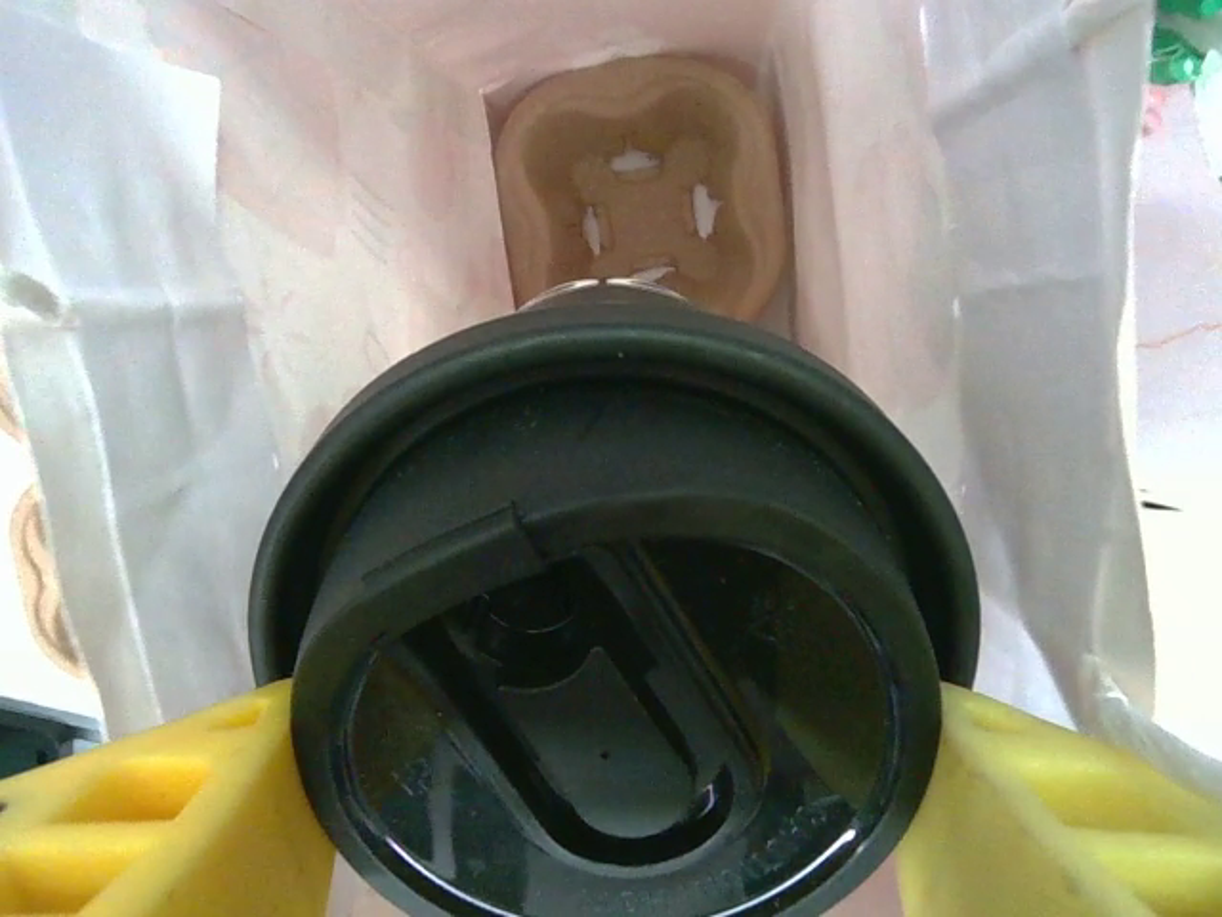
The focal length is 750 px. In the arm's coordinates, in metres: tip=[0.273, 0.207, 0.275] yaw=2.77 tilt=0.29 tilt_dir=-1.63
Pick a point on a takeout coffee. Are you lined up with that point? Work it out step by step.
Takeout coffee: pixel (615, 631)
Going straight down, the gripper lands at: (618, 726)
Gap right in the image ≈ 0.001 m
Gap up in the image ≈ 0.020 m
Image right, in the arm's axes = (cos(yaw), sin(yaw)) = (cos(2.77), sin(2.77)) = (-0.932, 0.363)
Image up, in the arm's axes = (-sin(yaw), cos(yaw)) = (-0.363, -0.932)
Move = gap right · image right + gap up · image up = 0.001 · (-0.932, 0.363) + 0.020 · (-0.363, -0.932) = (-0.008, -0.018) m
Goal = tip + move = (0.273, 0.207) + (-0.008, -0.018) = (0.265, 0.189) m
Length of the move = √((-0.008)² + (-0.018)²) = 0.01970 m
Lined up (within 0.02 m)? 0.01970 < 0.02, so yes
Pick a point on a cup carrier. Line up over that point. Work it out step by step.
Cup carrier: pixel (640, 191)
Going straight down, the gripper lands at: (618, 726)
Gap right in the image ≈ -0.013 m (measured in the arm's xy plane; from this camera angle, the point appears right of the landing spot)
Gap up in the image ≈ 0.102 m
Image right, in the arm's axes = (cos(yaw), sin(yaw)) = (cos(2.77), sin(2.77)) = (-0.932, 0.363)
Image up, in the arm's axes = (-sin(yaw), cos(yaw)) = (-0.363, -0.932)
Move = gap right · image right + gap up · image up = -0.013 · (-0.932, 0.363) + 0.102 · (-0.363, -0.932) = (-0.025, -0.100) m
Goal = tip + move = (0.273, 0.207) + (-0.025, -0.100) = (0.248, 0.107) m
Length of the move = √((-0.025)² + (-0.100)²) = 0.103 m
Lined up before moving (within 0.02 m)? 0.103 ≥ 0.02, so no
